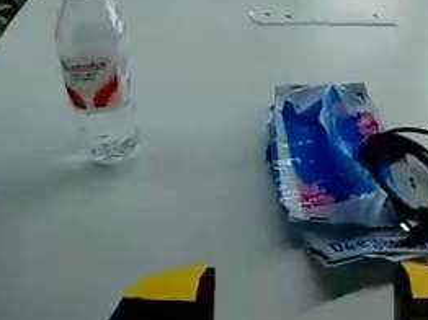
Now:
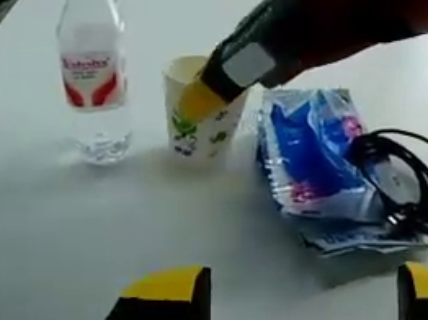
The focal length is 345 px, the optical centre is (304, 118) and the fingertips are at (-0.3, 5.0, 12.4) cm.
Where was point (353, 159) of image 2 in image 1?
[366, 160]
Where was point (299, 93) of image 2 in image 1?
[312, 89]
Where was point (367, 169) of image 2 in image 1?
[380, 170]
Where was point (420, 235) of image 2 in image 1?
out of view
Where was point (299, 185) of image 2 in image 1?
[308, 188]
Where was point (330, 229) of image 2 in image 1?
[339, 235]
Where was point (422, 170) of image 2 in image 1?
out of view
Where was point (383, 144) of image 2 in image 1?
[399, 143]
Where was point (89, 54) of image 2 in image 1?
[87, 56]
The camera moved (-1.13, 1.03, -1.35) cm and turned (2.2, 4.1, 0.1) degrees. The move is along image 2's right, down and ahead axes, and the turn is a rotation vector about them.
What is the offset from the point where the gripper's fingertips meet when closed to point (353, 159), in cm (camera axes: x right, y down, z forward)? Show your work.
In image 1: (366, 160)
Lens distortion: small
Corrected for the turn = (366, 160) rotated by (-2.2, -4.1, -0.1) degrees = (341, 173)
Disparity in y = 173 - 159 = 14 px
Pixels from centre = 173 - 118 = 55 px
Depth = (focal length * move down - pixels from centre * move ahead) / disparity = (345 * 1.03 - 55 * (-1.35)) / 14 = (355.35 - (-74.25)) / 14 = 429.6 / 14 = 30.7 cm
Right of the camera = (x - centre x) * depth / focal length = (353 - 304) * 30.7 / 345 = 4.4 cm
Down from the camera = (y - centre y) * depth / focal length = (159 - 118) * 30.7 / 345 = 3.6 cm
Offset = (right, down, depth) - fingertips = (4.4, 3.6, 30.7) - (-0.3, 5.0, 12.4) = (4.7, -1.4, 18.3) cm
Is that point where the fingertips would close? no
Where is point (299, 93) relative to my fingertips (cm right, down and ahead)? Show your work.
In image 1: (312, 89)
Lens distortion: small
Corrected for the turn = (312, 89) rotated by (-2.2, -4.1, -0.1) degrees = (287, 102)
Disparity in x = 287 - 299 = -12 px
Pixels from centre = 287 - 304 = -17 px
Depth = (focal length * move right - pixels from centre * move ahead) / disparity = (345 * (-1.13) - (-17) * (-1.35)) / (-12) = (-389.85 - 22.95) / (-12) = -412.8 / (-12) = 34.4 cm
Right of the camera = (x - centre x) * depth / focal length = (299 - 304) * 34.4 / 345 = -0.5 cm
Down from the camera = (y - centre y) * depth / focal length = (93 - 118) * 34.4 / 345 = -2.5 cm
Offset = (right, down, depth) - fingertips = (-0.5, -2.5, 34.4) - (-0.3, 5.0, 12.4) = (-0.2, -7.5, 22.0) cm
Is that point where the fingertips would close? no
